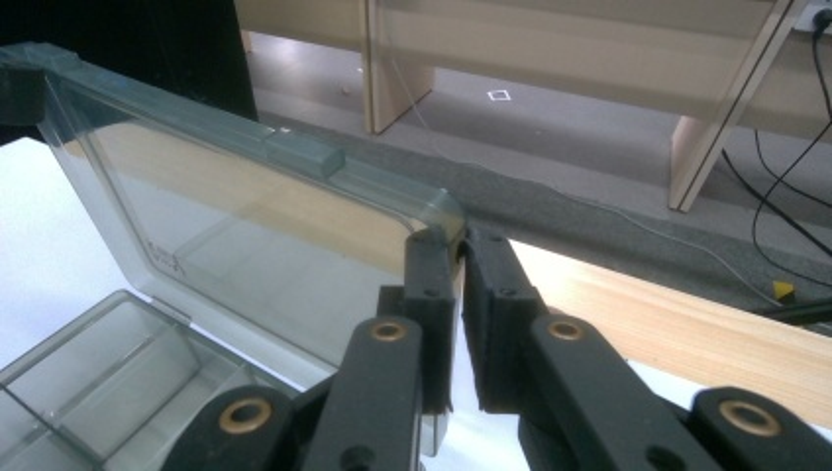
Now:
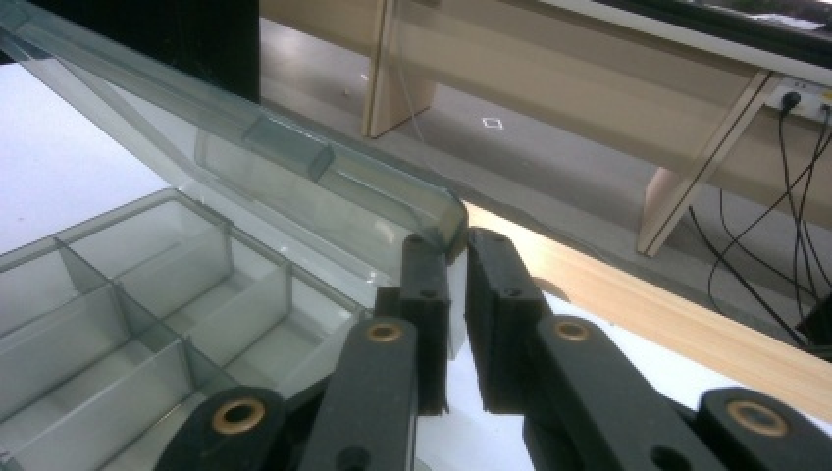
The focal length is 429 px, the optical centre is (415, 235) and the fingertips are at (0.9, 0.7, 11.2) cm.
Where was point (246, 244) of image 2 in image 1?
[205, 344]
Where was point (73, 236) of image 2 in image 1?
[12, 374]
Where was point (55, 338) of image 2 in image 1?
out of view
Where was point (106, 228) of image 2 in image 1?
[51, 355]
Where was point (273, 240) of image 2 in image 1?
[233, 339]
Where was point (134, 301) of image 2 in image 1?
[80, 440]
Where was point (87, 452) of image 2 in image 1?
out of view
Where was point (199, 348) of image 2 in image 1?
out of view
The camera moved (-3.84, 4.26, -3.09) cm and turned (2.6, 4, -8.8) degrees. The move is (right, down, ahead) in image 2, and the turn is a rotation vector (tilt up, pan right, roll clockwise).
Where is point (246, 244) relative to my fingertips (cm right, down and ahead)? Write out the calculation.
Match in image 1: (205, 344)
Lens distortion: small
Corrected for the turn = (205, 344) rotated by (-2.6, -4, 8.8) degrees = (147, 332)
Disparity in x = 147 - 246 = -99 px
Pixels from centre = 147 - 415 = -268 px
Depth = (focal length · move right - pixels from centre · move ahead) / disparity = (429 · (-3.84) - (-268) · (-3.09)) / (-99) = (-1647.36 - 828.12) / (-99) = -2475.48 / (-99) = 25.0 cm
Right of the camera = (x - centre x) · depth / focal length = (246 - 415) · 25.0 / 429 = -9.8 cm
Down from the camera = (y - centre y) · depth / focal length = (244 - 235) · 25.0 / 429 = 0.5 cm
Offset = (right, down, depth) - fingertips = (-9.8, 0.5, 25.0) - (0.9, 0.7, 11.2) = (-10.7, -0.2, 13.8) cm
Between the fingers? no
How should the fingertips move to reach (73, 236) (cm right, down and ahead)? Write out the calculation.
Match in image 1: (12, 374)
Lens distortion: small
Corrected for the turn = (12, 374) rotated by (-2.6, -4, 8.8) degrees = (-75, 335)
Disparity in x = -75 - 73 = -148 px
Pixels from centre = -75 - 415 = -490 px
Depth = (focal length · move right - pixels from centre · move ahead) / disparity = (429 · (-3.84) - (-490) · (-3.09)) / (-148) = (-1647.36 - 1514.1) / (-148) = -3161.46 / (-148) = 21.4 cm
Right of the camera ≈ -17.3 cm
Down from the camera ≈ 0.0 cm
Offset = (right, down, depth) - fingertips = (-17.3, 0.0, 21.4) - (0.9, 0.7, 11.2) = (-18.2, -0.7, 10.2) cm
Between the fingers? no
